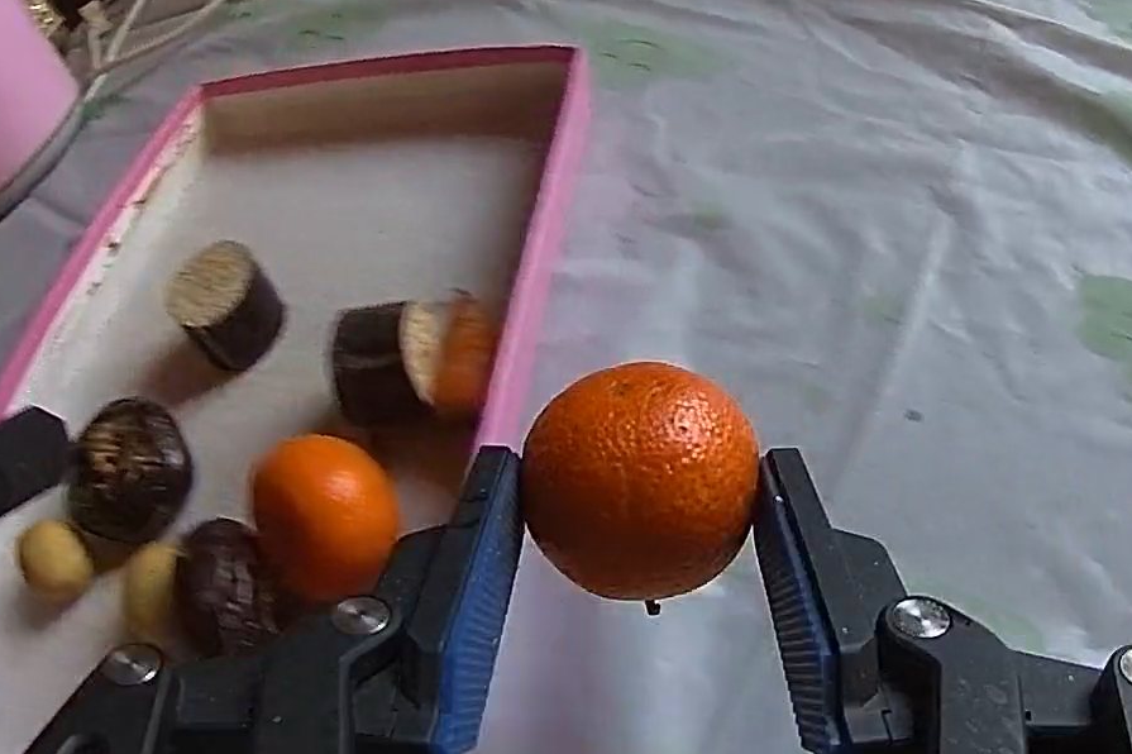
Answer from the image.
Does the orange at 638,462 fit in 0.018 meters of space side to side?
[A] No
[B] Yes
A
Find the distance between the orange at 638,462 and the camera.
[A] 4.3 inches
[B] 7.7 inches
A
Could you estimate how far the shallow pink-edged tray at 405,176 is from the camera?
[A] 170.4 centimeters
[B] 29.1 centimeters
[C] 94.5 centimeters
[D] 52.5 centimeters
B
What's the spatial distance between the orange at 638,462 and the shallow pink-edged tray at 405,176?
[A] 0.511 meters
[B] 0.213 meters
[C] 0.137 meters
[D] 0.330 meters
B
